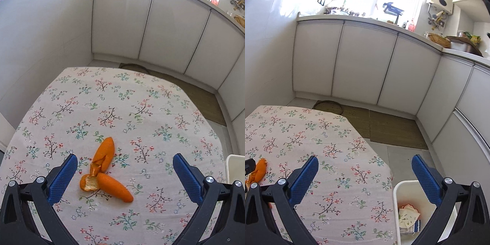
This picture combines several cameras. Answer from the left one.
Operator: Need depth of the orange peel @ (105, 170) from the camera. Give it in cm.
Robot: 20.4
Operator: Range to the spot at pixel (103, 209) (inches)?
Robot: 6.7
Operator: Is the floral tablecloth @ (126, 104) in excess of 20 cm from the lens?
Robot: Yep.
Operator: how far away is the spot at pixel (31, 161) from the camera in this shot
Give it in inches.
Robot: 7.6
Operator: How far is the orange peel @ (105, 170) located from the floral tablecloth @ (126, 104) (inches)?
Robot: 6.8
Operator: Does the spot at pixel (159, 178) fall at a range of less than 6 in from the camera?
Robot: Nope.
